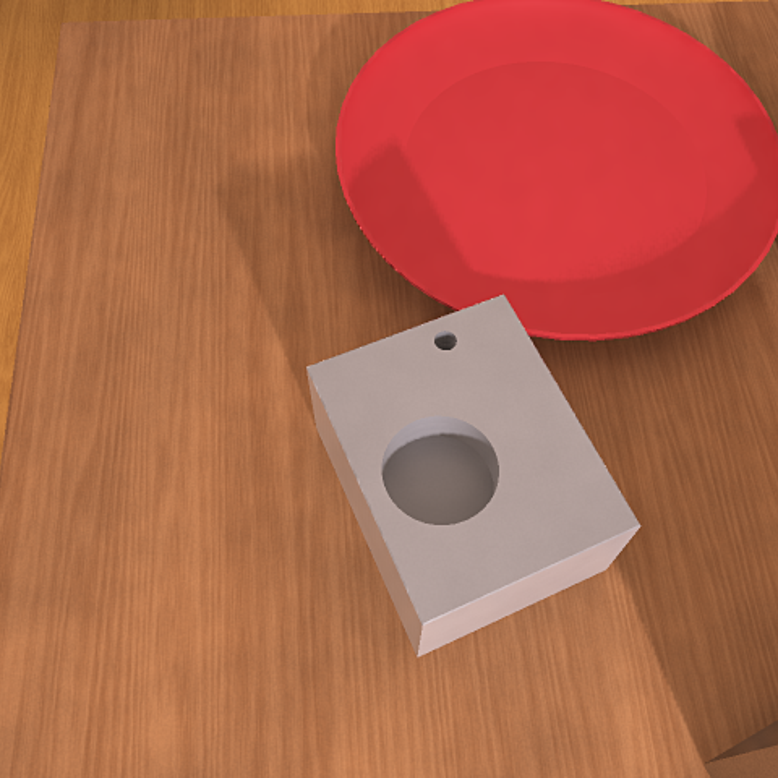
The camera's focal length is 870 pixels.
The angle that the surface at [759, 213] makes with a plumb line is 60°.
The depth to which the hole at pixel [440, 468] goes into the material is 0.6 inches.
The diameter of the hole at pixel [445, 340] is 0.3 inches.
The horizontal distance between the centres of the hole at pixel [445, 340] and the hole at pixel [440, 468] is 1.8 inches.
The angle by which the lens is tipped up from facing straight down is 28°.
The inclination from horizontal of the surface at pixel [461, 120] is 0°.
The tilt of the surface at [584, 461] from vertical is 90°.
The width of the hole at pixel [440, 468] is 1.4 inches.
